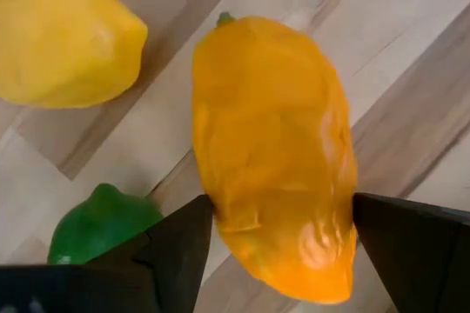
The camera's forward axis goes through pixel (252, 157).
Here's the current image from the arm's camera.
<question>With x right, y down, z forward as the camera axes, give the position of the yellow lemon relative to the gripper's fingertips in centimetres.</question>
<answer>-8.4, -5.7, -0.7</answer>
<question>Along the camera's axes (x right, y down, z forward), how many centimetres is the orange mango from the gripper's fingertips in x, in y, and in z? Make each value positive if it lies on that axis's positive side of the fingertips.</question>
<answer>-0.5, -2.0, -1.5</answer>
<question>Tell me the x, y and z of the green lime as seen from the camera, in centimetres, with x right, y down, z forward.</question>
<answer>-6.3, 2.8, 11.1</answer>
